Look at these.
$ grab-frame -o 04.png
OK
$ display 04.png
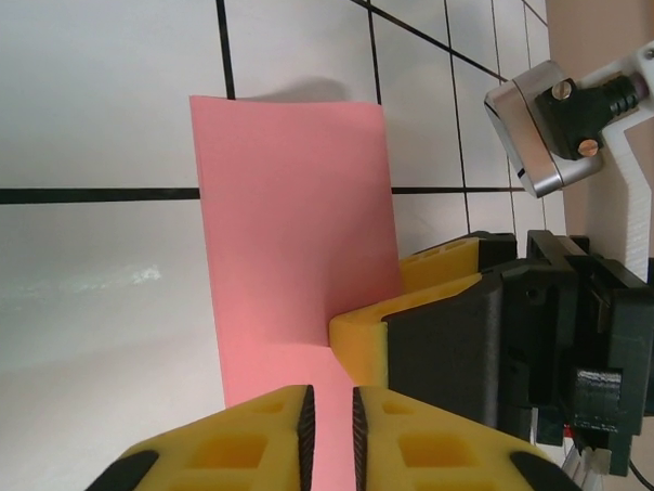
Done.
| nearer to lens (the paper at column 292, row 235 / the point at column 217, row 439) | The point at column 217, row 439. |
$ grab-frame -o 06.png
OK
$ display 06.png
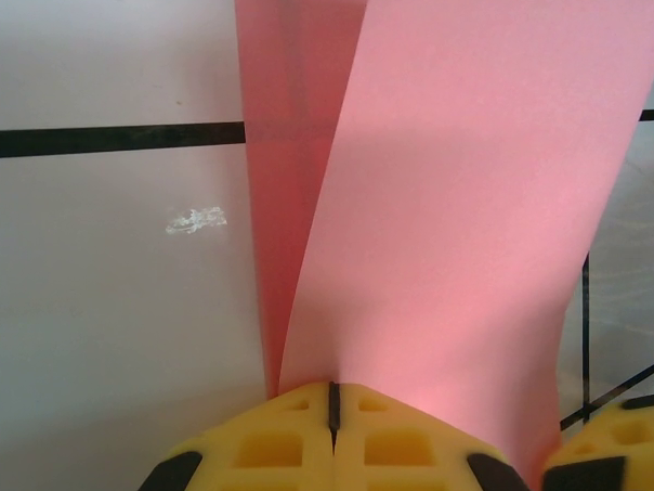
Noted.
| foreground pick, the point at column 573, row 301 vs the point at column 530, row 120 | The point at column 530, row 120. |
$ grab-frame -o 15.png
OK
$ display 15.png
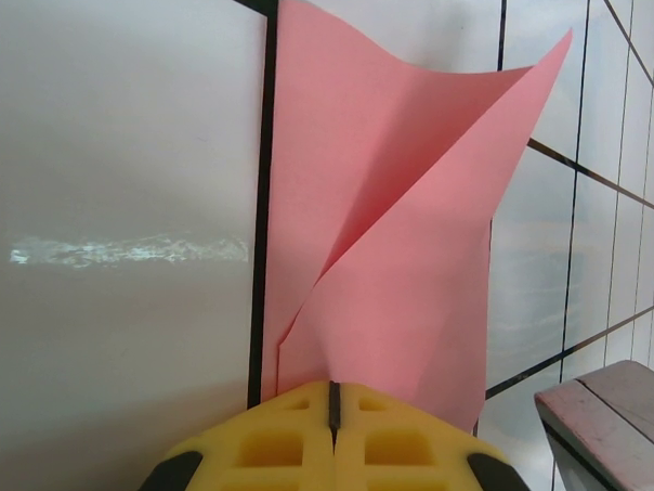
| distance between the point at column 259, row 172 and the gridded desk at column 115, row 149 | 0.026 meters. |
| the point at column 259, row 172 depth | 0.081 meters. |
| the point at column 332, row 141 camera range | 0.094 meters. |
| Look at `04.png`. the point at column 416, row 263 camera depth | 0.206 meters. |
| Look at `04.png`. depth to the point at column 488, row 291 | 0.131 meters. |
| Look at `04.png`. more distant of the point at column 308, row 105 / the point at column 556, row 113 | The point at column 308, row 105. |
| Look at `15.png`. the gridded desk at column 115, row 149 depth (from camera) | 0.063 meters. |
